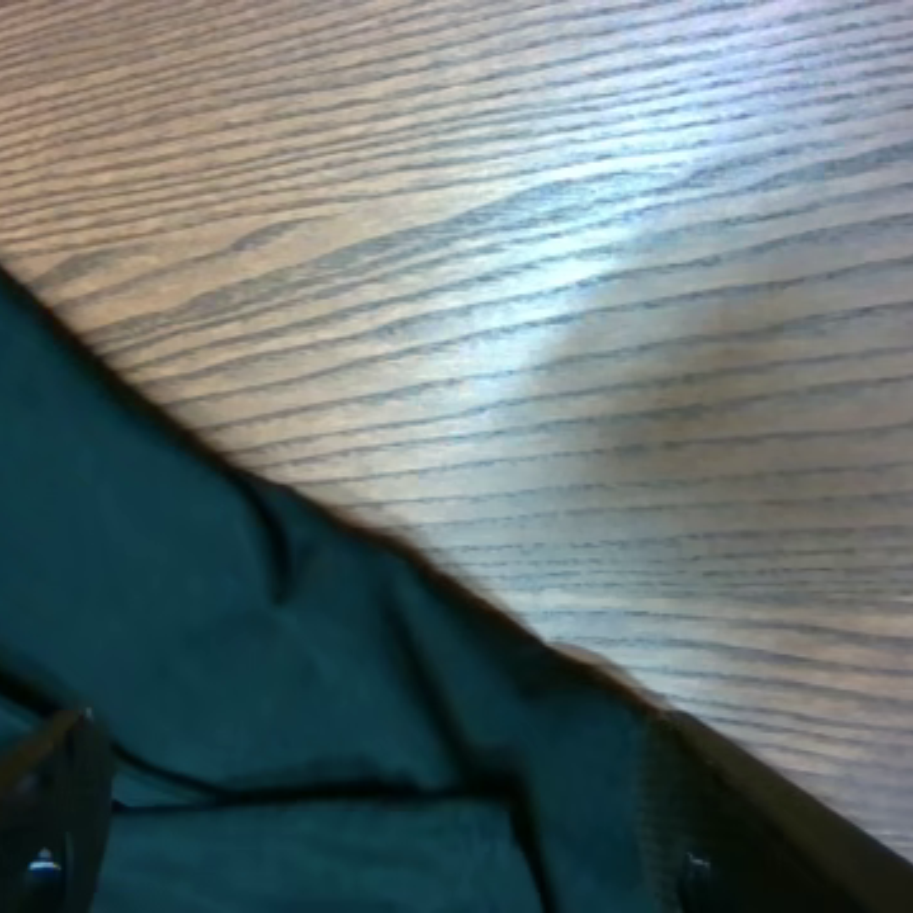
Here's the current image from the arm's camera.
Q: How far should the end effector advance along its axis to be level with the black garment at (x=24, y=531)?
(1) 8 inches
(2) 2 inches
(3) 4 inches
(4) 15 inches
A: (1) 8 inches
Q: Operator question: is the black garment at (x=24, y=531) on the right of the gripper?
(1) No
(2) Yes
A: (1) No
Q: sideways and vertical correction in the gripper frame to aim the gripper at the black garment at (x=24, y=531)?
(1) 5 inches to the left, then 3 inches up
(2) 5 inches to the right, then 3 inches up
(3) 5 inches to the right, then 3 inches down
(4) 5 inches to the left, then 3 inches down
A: (4) 5 inches to the left, then 3 inches down
